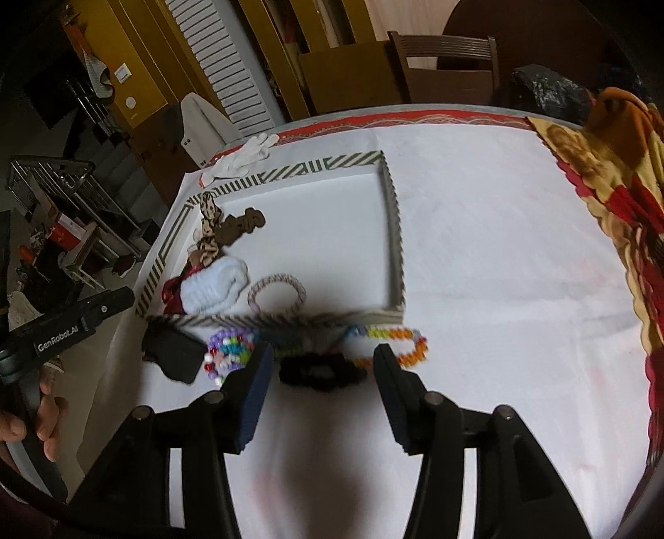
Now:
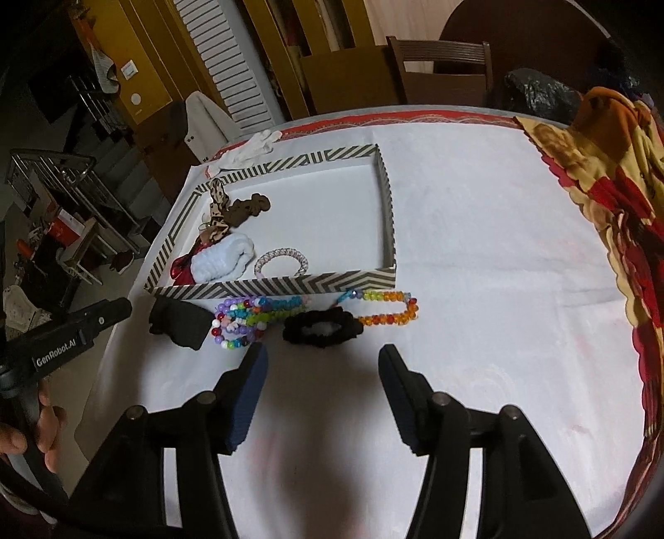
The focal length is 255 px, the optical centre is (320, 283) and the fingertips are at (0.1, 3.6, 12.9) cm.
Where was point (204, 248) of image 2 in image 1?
[194, 272]
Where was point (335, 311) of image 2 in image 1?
[335, 357]
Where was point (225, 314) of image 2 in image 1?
[218, 349]
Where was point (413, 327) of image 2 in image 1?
[421, 369]
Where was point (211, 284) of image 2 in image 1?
[202, 316]
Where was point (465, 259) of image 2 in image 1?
[479, 287]
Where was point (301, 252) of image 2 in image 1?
[298, 279]
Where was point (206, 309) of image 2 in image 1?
[198, 340]
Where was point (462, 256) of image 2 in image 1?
[476, 283]
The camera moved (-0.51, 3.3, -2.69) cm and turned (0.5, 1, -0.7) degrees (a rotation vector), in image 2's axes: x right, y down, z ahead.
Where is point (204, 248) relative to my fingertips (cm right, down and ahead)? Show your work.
Same point in image 1: (194, 272)
Lens distortion: too large to triangulate
Depth by eye ≈ 32.4 cm
Right of the camera ≈ -16.0 cm
Down from the camera ≈ -4.9 cm
From the fingertips = (right, down, depth) − fingertips = (-16.0, -4.9, 32.4) − (0.1, 3.6, 12.9) = (-16.1, -8.5, 19.5) cm
Between the fingers? no
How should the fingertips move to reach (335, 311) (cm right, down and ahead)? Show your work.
Same point in image 1: (335, 357)
Lens distortion: small
Corrected for the turn = (335, 357) rotated by (-0.5, -1, 0.7) degrees = (330, 360)
Shift in y = 360 − 311 = 49 px
Pixels from centre = 360 − 283 = 77 px
Depth = (focal length × move down − pixels from centre × move ahead) ÷ shift = (255 × 3.3 − 77 × (-2.69)) ÷ 49 = (841.5 − (-207.13)) ÷ 49 = 1048.63 ÷ 49 = 21.4 cm
Right of the camera = (x − centre x) × depth ÷ focal length = (335 − 320) × 21.4 ÷ 255 = 1.3 cm
Down from the camera = (y − centre y) × depth ÷ focal length = (311 − 283) × 21.4 ÷ 255 = 2.3 cm
From the fingertips = (right, down, depth) − fingertips = (1.3, 2.3, 21.4) − (0.1, 3.6, 12.9) = (1.2, -1.3, 8.5) cm
Between the fingers? no
